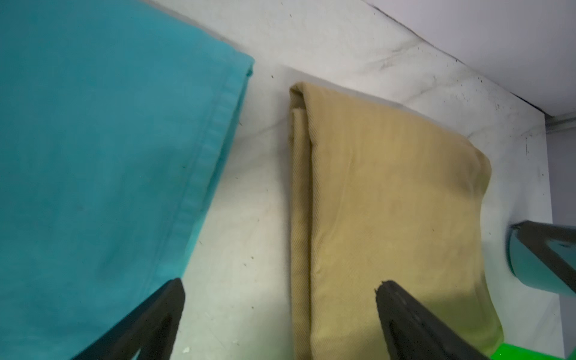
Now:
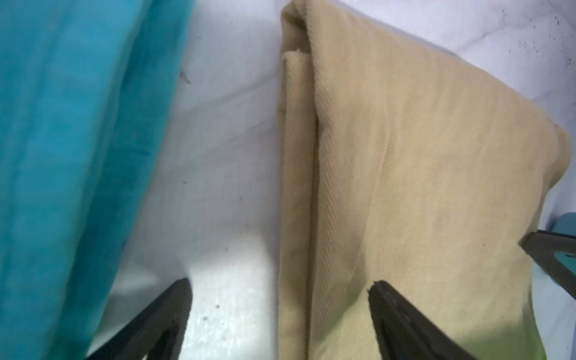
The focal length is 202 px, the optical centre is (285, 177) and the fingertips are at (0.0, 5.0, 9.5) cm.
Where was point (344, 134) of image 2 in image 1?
[325, 151]
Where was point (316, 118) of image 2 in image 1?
[310, 142]
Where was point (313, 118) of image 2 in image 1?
[308, 141]
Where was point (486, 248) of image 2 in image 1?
[435, 233]
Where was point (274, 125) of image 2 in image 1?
[286, 147]
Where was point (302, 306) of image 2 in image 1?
[306, 254]
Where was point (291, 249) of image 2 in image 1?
[298, 219]
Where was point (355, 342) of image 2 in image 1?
[339, 277]
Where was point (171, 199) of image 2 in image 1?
[229, 187]
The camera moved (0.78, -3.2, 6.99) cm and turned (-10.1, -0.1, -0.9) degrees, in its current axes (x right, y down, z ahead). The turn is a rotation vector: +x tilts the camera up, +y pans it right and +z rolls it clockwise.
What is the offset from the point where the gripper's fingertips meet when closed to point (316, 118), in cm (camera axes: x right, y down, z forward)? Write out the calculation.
Same point in image 1: (310, 142)
Lens distortion: small
Without the rotation = (310, 142) rotated by (10.1, 0.1, 0.9) degrees = (312, 104)
Parallax in y = 104 - 118 = -14 px
Pixels from centre = 104 - 177 = -73 px
Depth = (focal length · move down - pixels from centre · move ahead) / parallax = (202 · (-3.2) - (-73) · 6.99) / (-14) = (-646.4 - (-510.27)) / (-14) = -136.13 / (-14) = 9.7 cm
Right of the camera = (x - centre x) · depth / focal length = (316 - 285) · 9.7 / 202 = 1.5 cm
Down from the camera = (y - centre y) · depth / focal length = (118 - 177) · 9.7 / 202 = -2.8 cm
From the fingertips = (right, down, depth) - fingertips = (1.5, -2.8, 9.7) - (0.0, 5.0, 9.5) = (1.5, -7.8, 0.2) cm
Would closing now pinch that exact spot? no
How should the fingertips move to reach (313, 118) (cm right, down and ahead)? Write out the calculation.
Same point in image 1: (308, 141)
Lens distortion: small
Without the rotation = (308, 141) rotated by (10.1, 0.1, 0.9) degrees = (310, 103)
Parallax in y = 103 - 118 = -15 px
Pixels from centre = 103 - 177 = -74 px
Depth = (focal length · move down - pixels from centre · move ahead) / parallax = (202 · (-3.2) - (-74) · 6.99) / (-15) = (-646.4 - (-517.26)) / (-15) = -129.14 / (-15) = 8.6 cm
Right of the camera = (x - centre x) · depth / focal length = (313 - 285) · 8.6 / 202 = 1.2 cm
Down from the camera = (y - centre y) · depth / focal length = (118 - 177) · 8.6 / 202 = -2.5 cm
From the fingertips = (right, down, depth) - fingertips = (1.2, -2.5, 8.6) - (0.0, 5.0, 9.5) = (1.2, -7.5, -0.9) cm
Would closing now pinch that exact spot? no
